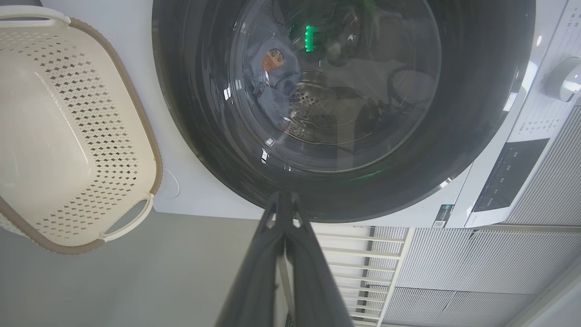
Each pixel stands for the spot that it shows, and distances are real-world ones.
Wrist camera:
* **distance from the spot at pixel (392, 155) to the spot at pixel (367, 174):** 4.8 centimeters
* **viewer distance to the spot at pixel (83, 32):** 25.8 centimeters
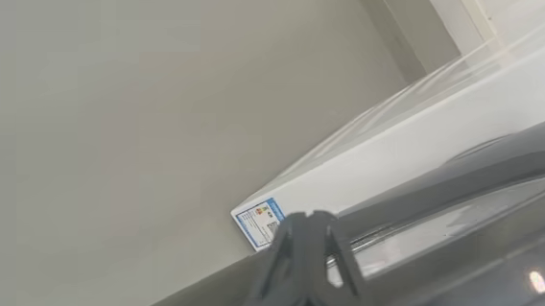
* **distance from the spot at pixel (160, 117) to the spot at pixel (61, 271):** 25.7 centimeters
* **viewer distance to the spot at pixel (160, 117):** 73.2 centimeters
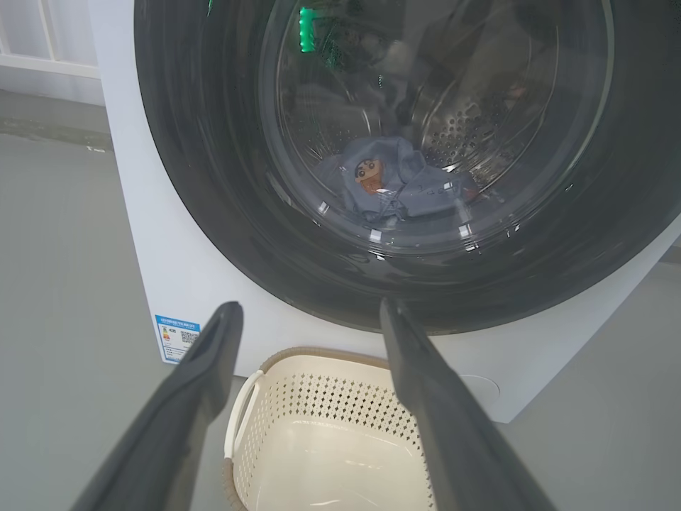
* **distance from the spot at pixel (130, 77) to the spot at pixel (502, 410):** 61.2 centimeters
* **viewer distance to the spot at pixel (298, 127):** 36.1 centimeters
